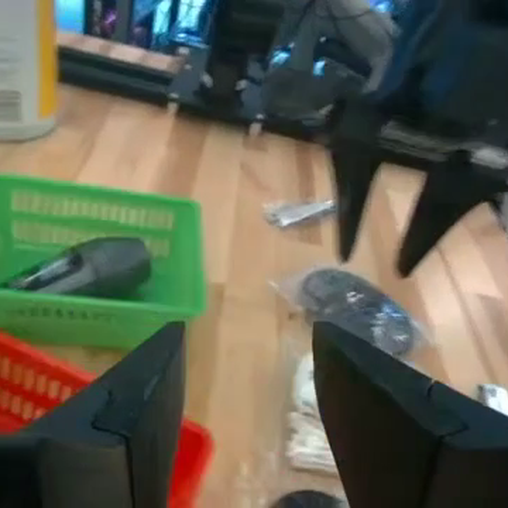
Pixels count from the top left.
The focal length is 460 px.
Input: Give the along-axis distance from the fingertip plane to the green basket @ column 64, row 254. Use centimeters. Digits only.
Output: 18.9
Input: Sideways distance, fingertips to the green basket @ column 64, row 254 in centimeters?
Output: left: 11.1
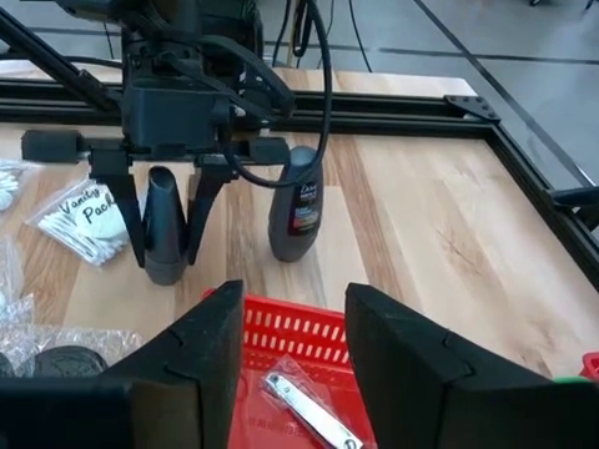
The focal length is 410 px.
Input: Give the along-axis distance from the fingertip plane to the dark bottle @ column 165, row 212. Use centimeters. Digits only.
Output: 18.2
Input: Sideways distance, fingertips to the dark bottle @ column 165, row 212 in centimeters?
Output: left: 7.7
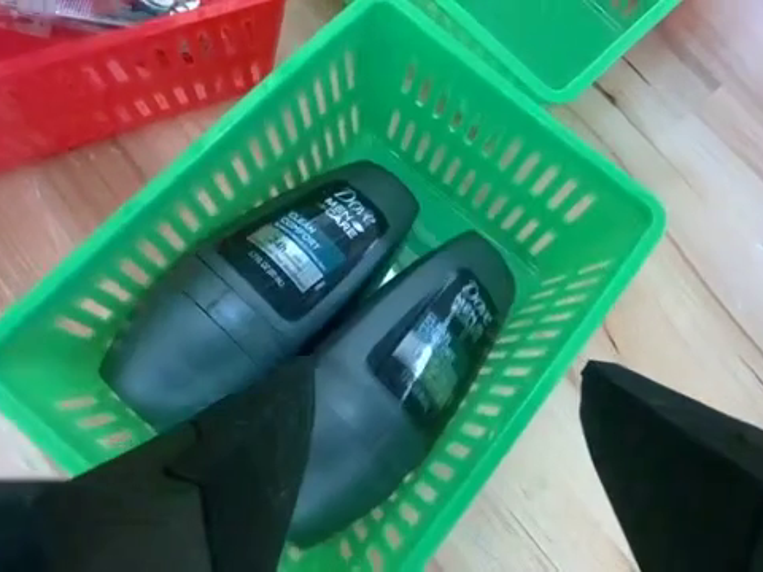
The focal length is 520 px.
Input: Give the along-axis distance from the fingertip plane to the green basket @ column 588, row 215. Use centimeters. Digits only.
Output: 6.3
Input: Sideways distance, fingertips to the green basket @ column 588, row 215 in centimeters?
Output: right: 4.8
